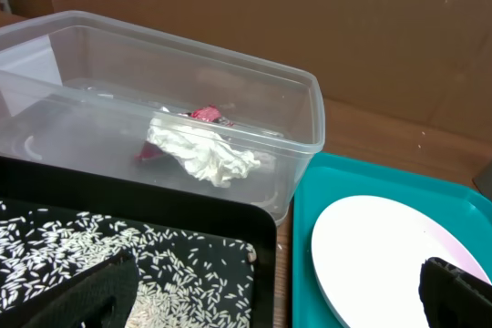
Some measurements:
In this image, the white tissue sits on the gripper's left.
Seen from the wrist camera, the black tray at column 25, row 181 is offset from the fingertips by two hundred fifteen millimetres to the left.
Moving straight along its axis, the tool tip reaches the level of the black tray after one hundred forty-four millimetres.
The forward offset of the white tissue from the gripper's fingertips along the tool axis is one hundred seventy-five millimetres.
